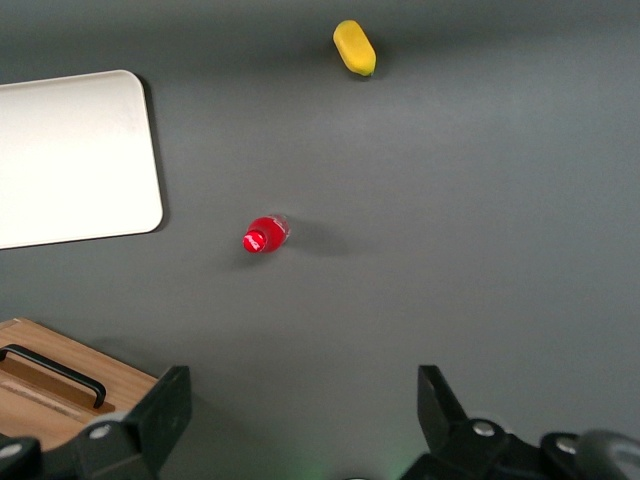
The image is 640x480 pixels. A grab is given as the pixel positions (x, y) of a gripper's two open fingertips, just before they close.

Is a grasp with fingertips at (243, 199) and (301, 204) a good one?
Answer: No

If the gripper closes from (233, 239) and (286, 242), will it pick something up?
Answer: Yes

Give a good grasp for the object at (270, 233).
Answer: [[257, 210], [267, 265]]

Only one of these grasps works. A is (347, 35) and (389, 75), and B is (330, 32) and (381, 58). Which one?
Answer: B

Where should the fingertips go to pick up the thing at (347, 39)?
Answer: [[331, 53], [378, 54]]

